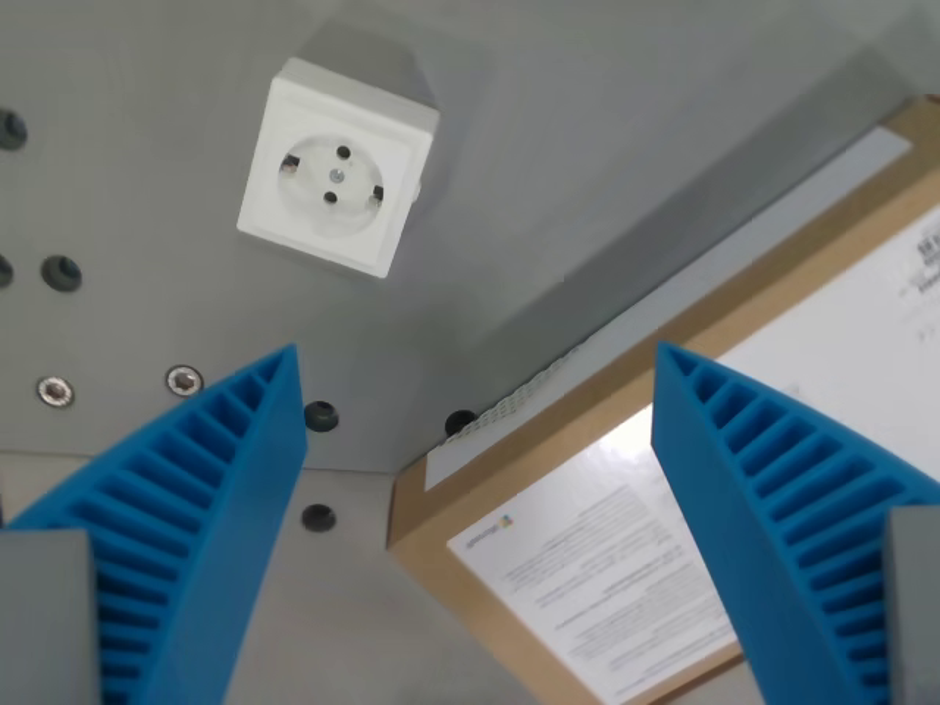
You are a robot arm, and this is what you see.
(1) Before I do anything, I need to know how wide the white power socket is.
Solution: 61mm.
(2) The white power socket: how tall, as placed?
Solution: 50mm.
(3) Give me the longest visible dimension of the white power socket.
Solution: 92mm.
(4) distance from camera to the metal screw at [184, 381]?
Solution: 427mm.
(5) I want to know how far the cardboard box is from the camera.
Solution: 391mm.
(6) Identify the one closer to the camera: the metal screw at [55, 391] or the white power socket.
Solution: The white power socket.
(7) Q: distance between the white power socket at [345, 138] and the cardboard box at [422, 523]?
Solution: 168mm.
